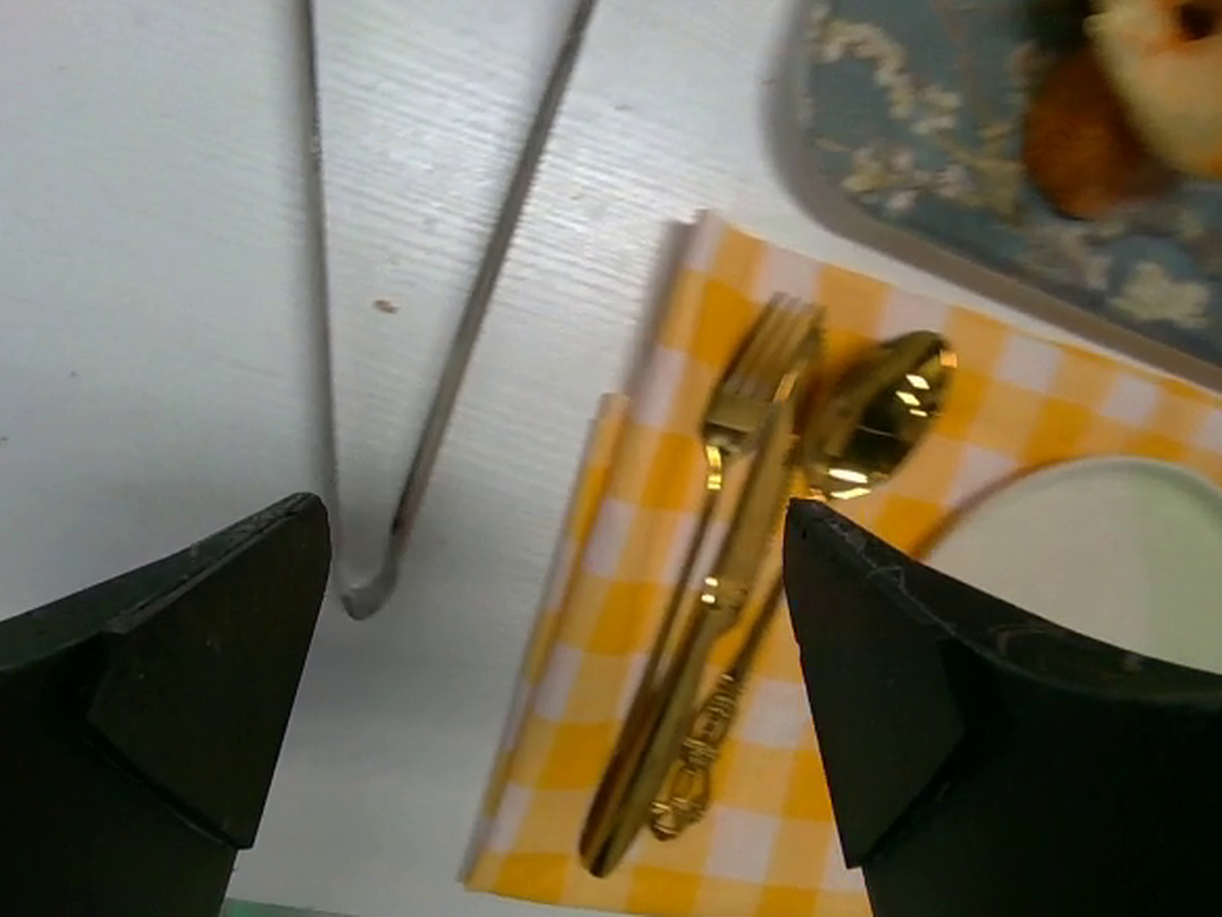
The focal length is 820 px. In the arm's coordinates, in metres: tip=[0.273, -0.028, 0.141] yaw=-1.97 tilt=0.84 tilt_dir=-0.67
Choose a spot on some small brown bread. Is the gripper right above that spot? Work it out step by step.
Small brown bread: pixel (1087, 163)
Where the gripper would land: (461, 442)
Error right in the picture ≈ 0.217 m
Error up in the picture ≈ 0.096 m
Picture right, in the arm's axes = (cos(yaw), sin(yaw)) = (cos(-1.97), sin(-1.97)) = (-0.389, -0.921)
Picture up, in the arm's axes = (-sin(yaw), cos(yaw)) = (0.921, -0.389)
Move = error right * picture right + error up * picture up = 0.217 * (-0.389, -0.921) + 0.096 * (0.921, -0.389) = (0.004, -0.237) m
Goal = tip + move = (0.273, -0.028) + (0.004, -0.237) = (0.277, -0.265) m
Distance to move = sqrt(0.004^2 + (-0.237)^2) = 0.237 m
Lined up (within 0.02 m)? 0.237 >= 0.02, so no
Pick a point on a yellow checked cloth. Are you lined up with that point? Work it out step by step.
Yellow checked cloth: pixel (1037, 404)
Where the gripper would land: (461, 442)
Error right in the picture ≈ 0.215 m
Error up in the picture ≈ 0.010 m
Picture right, in the arm's axes = (cos(yaw), sin(yaw)) = (cos(-1.97), sin(-1.97)) = (-0.389, -0.921)
Picture up, in the arm's axes = (-sin(yaw), cos(yaw)) = (0.921, -0.389)
Move = error right * picture right + error up * picture up = 0.215 * (-0.389, -0.921) + 0.010 * (0.921, -0.389) = (-0.074, -0.202) m
Goal = tip + move = (0.273, -0.028) + (-0.074, -0.202) = (0.199, -0.230) m
Distance to move = sqrt((-0.074)^2 + (-0.202)^2) = 0.215 m
Lined up (within 0.02 m)? 0.215 >= 0.02, so no
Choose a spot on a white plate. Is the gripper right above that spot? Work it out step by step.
White plate: pixel (1133, 552)
Where the gripper would land: (461, 442)
Error right in the picture ≈ 0.267 m
Error up in the picture ≈ -0.051 m
Picture right, in the arm's axes = (cos(yaw), sin(yaw)) = (cos(-1.97), sin(-1.97)) = (-0.389, -0.921)
Picture up, in the arm's axes = (-sin(yaw), cos(yaw)) = (0.921, -0.389)
Move = error right * picture right + error up * picture up = 0.267 * (-0.389, -0.921) + (-0.051) * (0.921, -0.389) = (-0.151, -0.226) m
Goal = tip + move = (0.273, -0.028) + (-0.151, -0.226) = (0.122, -0.254) m
Distance to move = sqrt((-0.151)^2 + (-0.226)^2) = 0.272 m
Lined up (within 0.02 m)? 0.272 >= 0.02, so no
